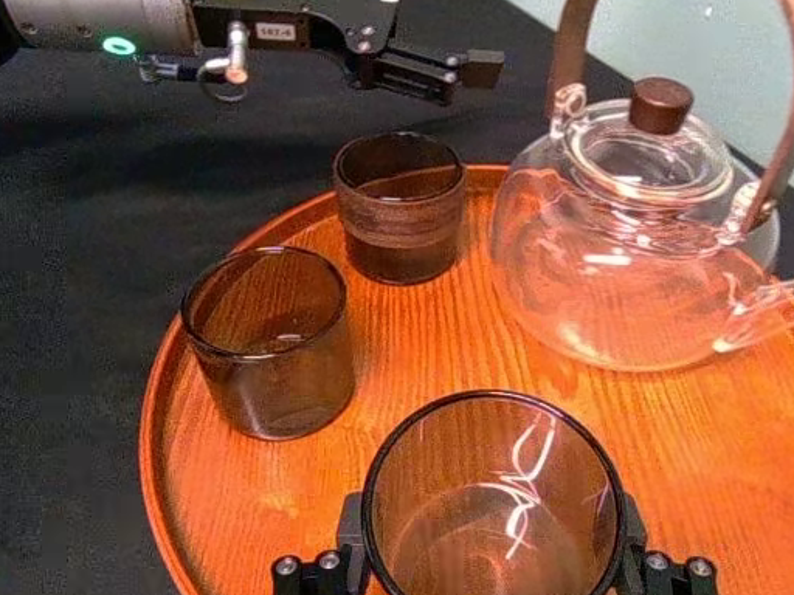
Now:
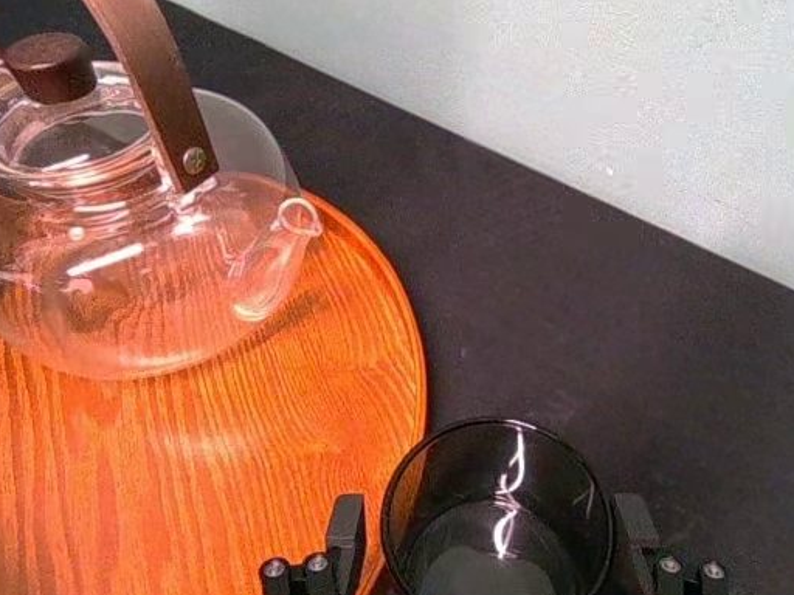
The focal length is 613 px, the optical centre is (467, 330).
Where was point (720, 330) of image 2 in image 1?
out of view
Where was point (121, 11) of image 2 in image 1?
out of view
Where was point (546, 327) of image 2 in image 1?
out of view
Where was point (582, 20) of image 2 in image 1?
out of view
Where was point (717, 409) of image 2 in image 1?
out of view
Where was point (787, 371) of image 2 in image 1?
out of view
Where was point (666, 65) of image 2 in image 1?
out of view
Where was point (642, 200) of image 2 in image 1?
out of view
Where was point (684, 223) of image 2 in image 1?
out of view
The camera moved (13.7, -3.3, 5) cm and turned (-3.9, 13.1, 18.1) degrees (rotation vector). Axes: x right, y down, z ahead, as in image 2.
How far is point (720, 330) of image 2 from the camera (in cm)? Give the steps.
Match in image 1: out of view, so can't triangulate
Estimated depth ≈ 29.2 cm
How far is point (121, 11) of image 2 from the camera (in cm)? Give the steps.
Match in image 1: out of view, so can't triangulate
Estimated depth ≈ 17.4 cm
